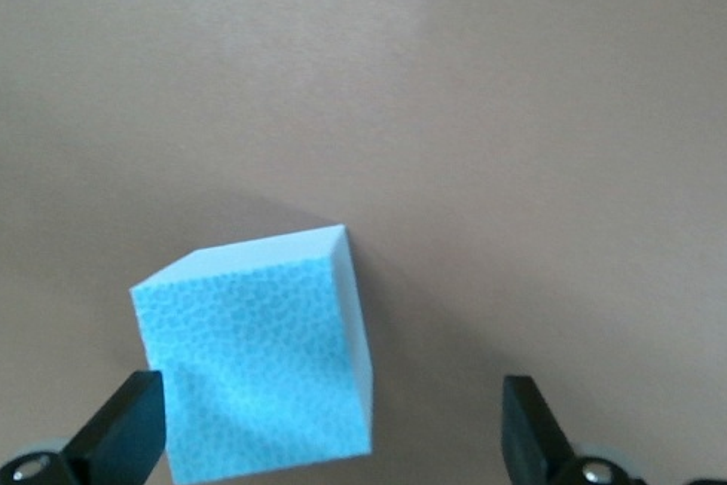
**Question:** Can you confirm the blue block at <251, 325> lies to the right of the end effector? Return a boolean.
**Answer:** False

